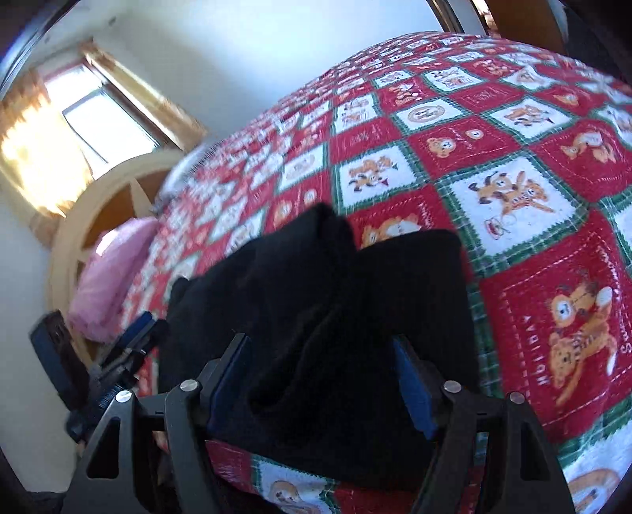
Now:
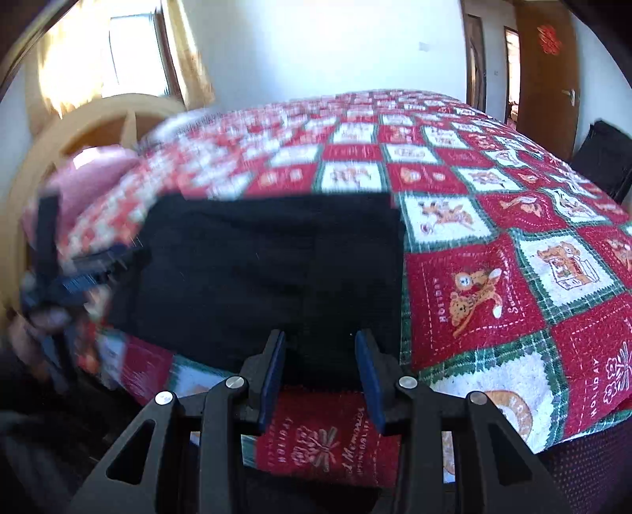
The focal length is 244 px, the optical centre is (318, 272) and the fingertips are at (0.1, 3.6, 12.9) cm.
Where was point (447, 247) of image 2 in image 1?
[530, 254]
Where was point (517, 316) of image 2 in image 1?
[630, 357]
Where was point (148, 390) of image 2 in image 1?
[237, 478]
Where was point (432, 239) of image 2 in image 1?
[507, 245]
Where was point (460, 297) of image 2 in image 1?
[562, 340]
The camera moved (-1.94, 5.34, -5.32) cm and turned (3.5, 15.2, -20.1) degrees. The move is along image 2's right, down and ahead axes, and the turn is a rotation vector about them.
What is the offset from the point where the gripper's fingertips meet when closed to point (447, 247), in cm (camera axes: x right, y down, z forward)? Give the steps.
Same point in image 1: (530, 254)
Lens distortion: too large to triangulate
Depth by eye ≈ 17.5 cm
Right of the camera ≈ 10.3 cm
Down from the camera ≈ -2.0 cm
From the fingertips = (right, down, depth) − fingertips = (10.3, -2.0, 17.5) − (0.1, 3.6, 12.9) = (10.2, -5.6, 4.6) cm
Between the fingers? no
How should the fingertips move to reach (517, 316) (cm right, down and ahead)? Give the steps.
Same point in image 1: (630, 357)
Lens distortion: too large to triangulate
Depth by eye ≈ 10.9 cm
Right of the camera ≈ 12.1 cm
Down from the camera ≈ 2.7 cm
From the fingertips = (right, down, depth) − fingertips = (12.1, 2.7, 10.9) − (0.1, 3.6, 12.9) = (12.0, -0.9, -2.0) cm
Between the fingers? no
